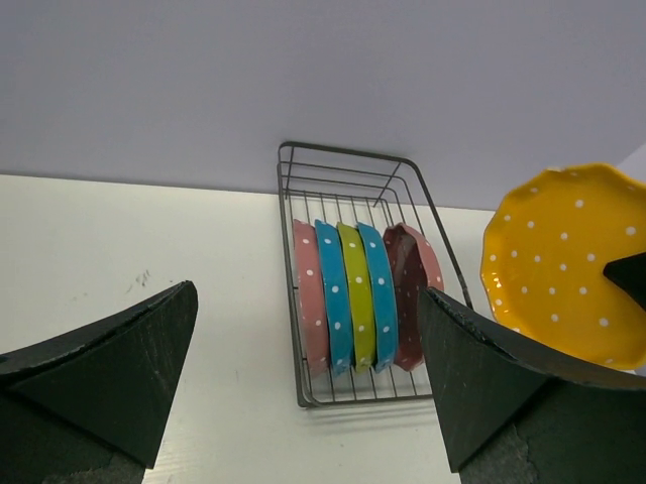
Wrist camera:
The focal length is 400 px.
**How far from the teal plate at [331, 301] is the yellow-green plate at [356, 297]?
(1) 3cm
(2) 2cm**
(1)

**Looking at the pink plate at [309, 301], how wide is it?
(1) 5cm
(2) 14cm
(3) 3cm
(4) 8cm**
(3)

